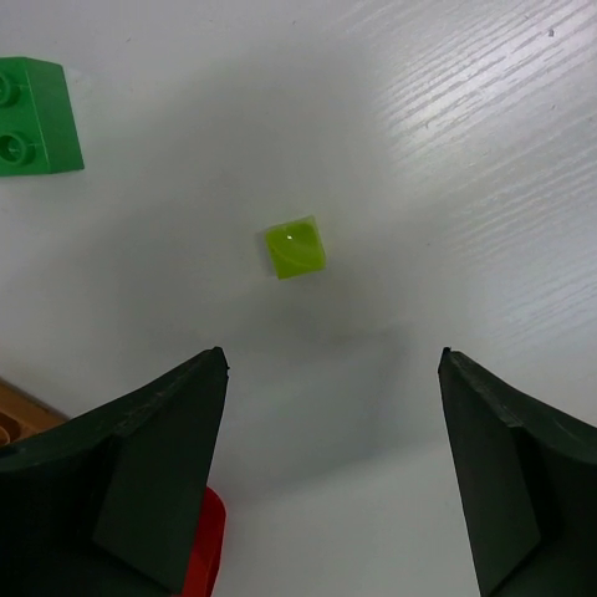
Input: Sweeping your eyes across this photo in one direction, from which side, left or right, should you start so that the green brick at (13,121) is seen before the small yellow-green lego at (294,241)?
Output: Left.
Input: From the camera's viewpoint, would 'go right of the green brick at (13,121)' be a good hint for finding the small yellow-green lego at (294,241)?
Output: Yes.
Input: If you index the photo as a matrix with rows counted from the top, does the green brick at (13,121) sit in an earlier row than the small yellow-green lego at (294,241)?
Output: Yes.
